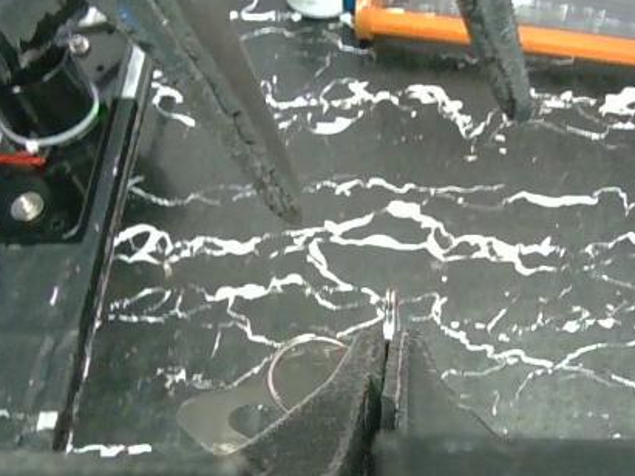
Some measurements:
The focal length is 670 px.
Between the surface at <495, 337> and the surface at <153, 367>, how far is it? [centimetres]

19.8 centimeters

Compare the depth of the surface at <61, 240> and the surface at <495, 337>; which is closer to the camera?

the surface at <495, 337>

Could you estimate how far the surface at <329, 132> is from the camera? [centimetres]

48.4 centimeters

What's the straight distance from the surface at <329, 132> over to the surface at <112, 351>? [centimetres]

20.4 centimeters

From this vantage point, how far off is the surface at <19, 138>? [centimetres]

47.7 centimeters

For the log: distance between the surface at <61, 240> and the surface at <227, 108>? [centimetres]

35.3 centimeters

Camera-to-surface at <227, 108> range? [centimetres]

13.2 centimeters

